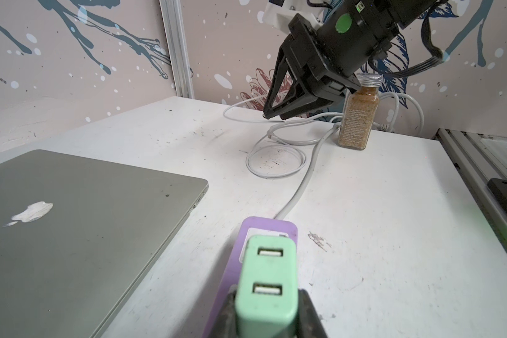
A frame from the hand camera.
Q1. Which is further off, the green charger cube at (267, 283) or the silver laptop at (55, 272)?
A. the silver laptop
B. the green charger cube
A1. A

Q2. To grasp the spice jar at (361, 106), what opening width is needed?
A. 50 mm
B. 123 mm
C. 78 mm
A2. A

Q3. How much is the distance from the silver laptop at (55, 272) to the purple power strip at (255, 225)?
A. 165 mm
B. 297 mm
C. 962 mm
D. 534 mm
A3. A

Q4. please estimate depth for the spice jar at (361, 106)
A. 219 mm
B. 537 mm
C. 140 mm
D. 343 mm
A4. D

